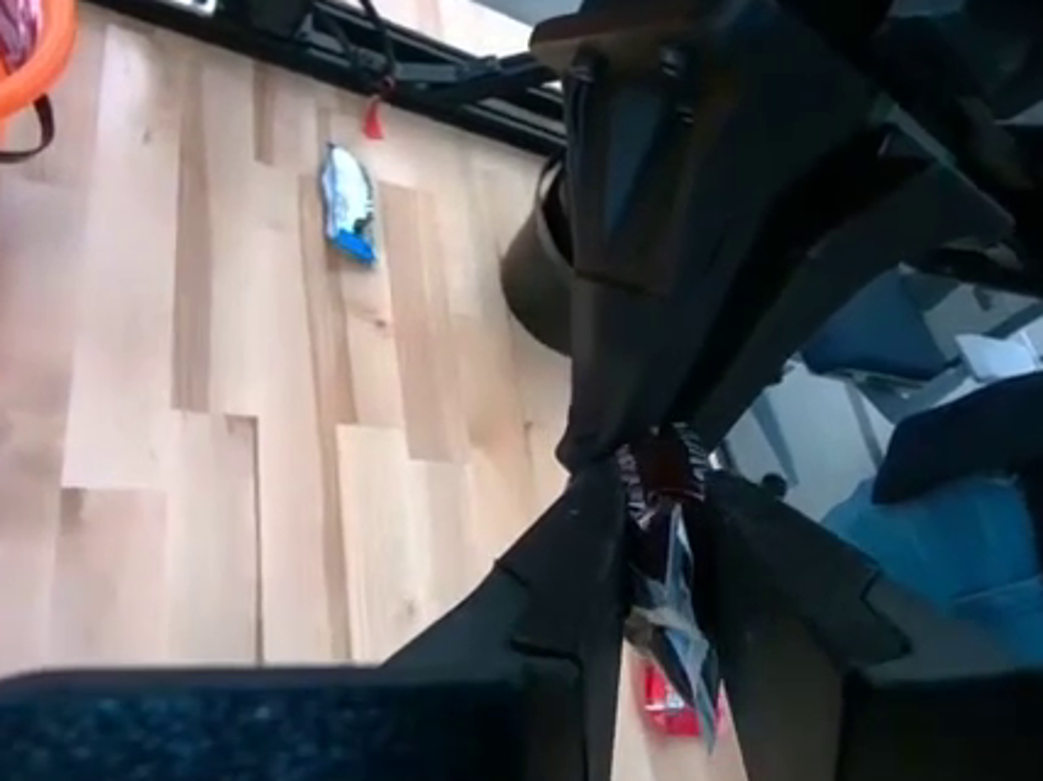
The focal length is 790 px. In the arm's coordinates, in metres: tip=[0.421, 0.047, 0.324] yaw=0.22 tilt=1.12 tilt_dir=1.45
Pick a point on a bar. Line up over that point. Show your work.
Bar: pixel (665, 574)
Going straight down, the gripper lands: below the image
Offset right in the image ≈ -0.007 m
Offset up in the image ≈ -0.015 m (as if seen from straight overhead; perspective puts the point's pixel above the landing spot)
Image right, in the arm's axes = (cos(yaw), sin(yaw)) = (cos(0.22), sin(0.22)) = (0.976, 0.218)
Image up, in the arm's axes = (-sin(yaw), cos(yaw)) = (-0.218, 0.976)
Move = offset right × image right + offset up × image up = -0.007 × (0.976, 0.218) + (-0.015) × (-0.218, 0.976) = (-0.004, -0.016) m
Target = tip + move = (0.421, 0.047) + (-0.004, -0.016) = (0.417, 0.031) m
Length of the move = √((-0.004)² + (-0.016)²) = 0.016 m
Lined up already (within 0.02 m)? 0.016 < 0.02, so yes
